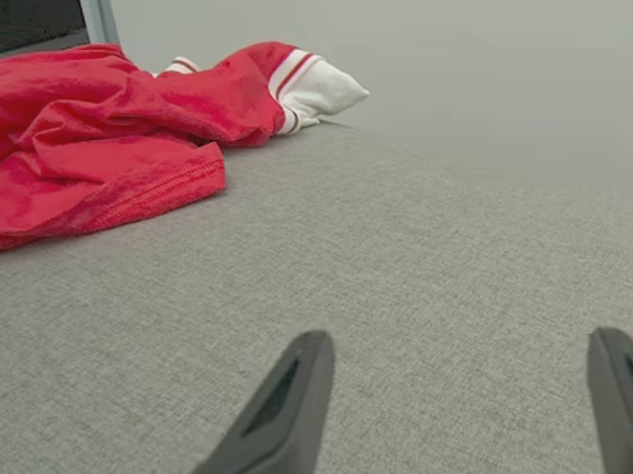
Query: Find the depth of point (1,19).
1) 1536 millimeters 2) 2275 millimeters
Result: 2
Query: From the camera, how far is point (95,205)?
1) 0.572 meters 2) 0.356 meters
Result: 2
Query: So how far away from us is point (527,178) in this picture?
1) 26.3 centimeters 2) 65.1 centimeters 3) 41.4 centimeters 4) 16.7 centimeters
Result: 3
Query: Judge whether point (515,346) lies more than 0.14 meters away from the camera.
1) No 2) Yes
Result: 2
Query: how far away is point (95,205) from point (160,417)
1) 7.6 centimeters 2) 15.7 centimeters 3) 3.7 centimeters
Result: 2
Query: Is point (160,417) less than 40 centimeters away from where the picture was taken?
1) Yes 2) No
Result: 1
